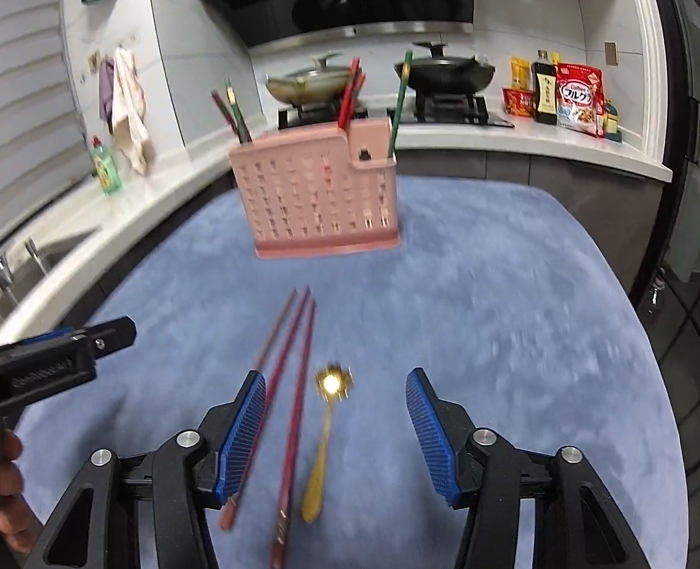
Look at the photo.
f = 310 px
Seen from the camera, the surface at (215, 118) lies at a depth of 0.890 metres.
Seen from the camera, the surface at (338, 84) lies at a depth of 0.807 metres.
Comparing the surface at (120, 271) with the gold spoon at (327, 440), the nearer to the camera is the gold spoon at (327, 440).
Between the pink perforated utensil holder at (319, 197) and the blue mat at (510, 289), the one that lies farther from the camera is the pink perforated utensil holder.
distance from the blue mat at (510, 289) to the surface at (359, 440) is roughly 0.211 metres
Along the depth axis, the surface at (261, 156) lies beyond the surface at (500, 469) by 0.247 metres.
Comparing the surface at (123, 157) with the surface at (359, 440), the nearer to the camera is the surface at (359, 440).
